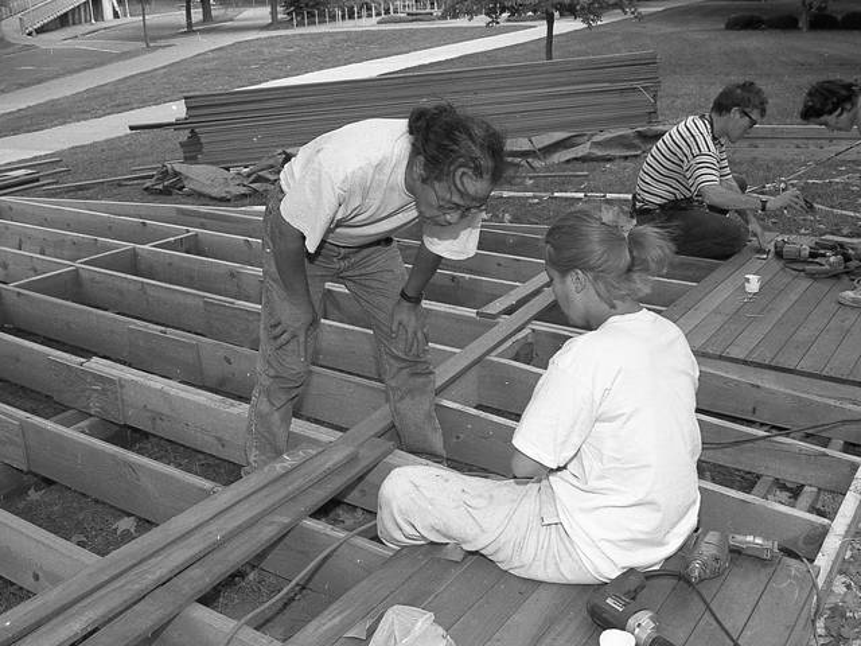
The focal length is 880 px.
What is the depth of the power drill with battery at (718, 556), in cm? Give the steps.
Edge pixels: (684, 571), (777, 542)
Real span ≈ 32.0 cm
Span in the image = sqrt((777 - 684)^2 + (571 - 542)^2) = 97 px
Distance from the camera = focal length * real span / span in the image = 880 * 32.0 / 97 = 290.3 cm
